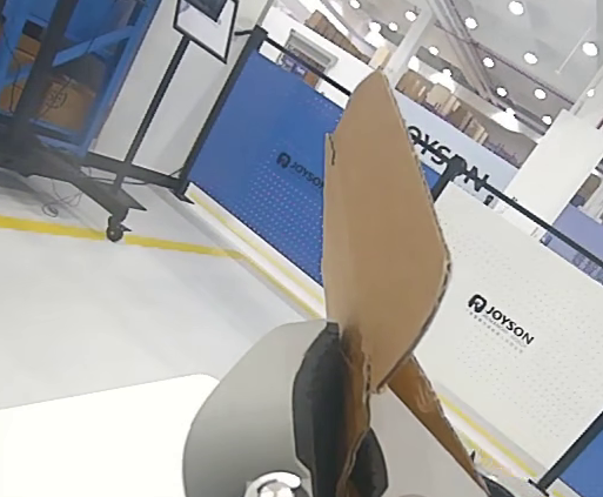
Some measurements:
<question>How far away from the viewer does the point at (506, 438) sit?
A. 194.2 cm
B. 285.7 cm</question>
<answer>B.</answer>
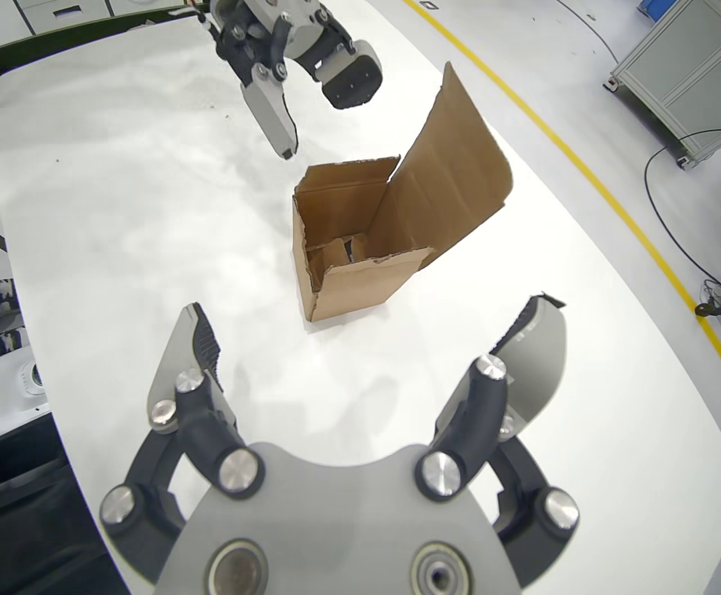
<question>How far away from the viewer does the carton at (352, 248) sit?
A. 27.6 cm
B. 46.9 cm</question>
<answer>A.</answer>
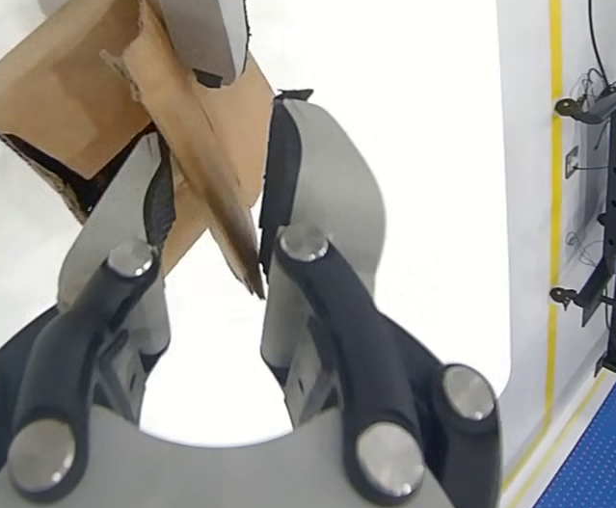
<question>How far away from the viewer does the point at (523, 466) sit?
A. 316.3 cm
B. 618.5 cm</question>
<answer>A.</answer>
